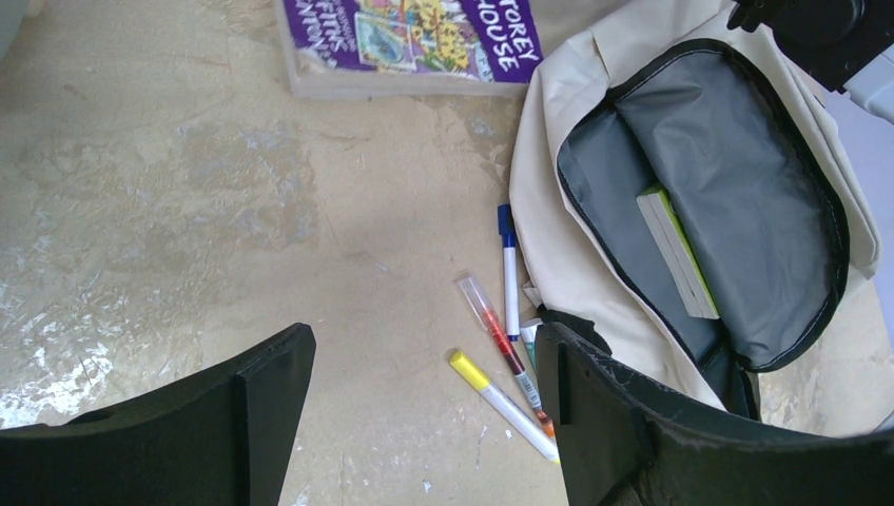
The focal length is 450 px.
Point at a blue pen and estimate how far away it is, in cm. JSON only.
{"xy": [504, 213], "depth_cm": 34.9}
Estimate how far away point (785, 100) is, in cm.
41.5
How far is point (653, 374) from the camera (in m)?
0.352
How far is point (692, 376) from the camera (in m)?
0.305
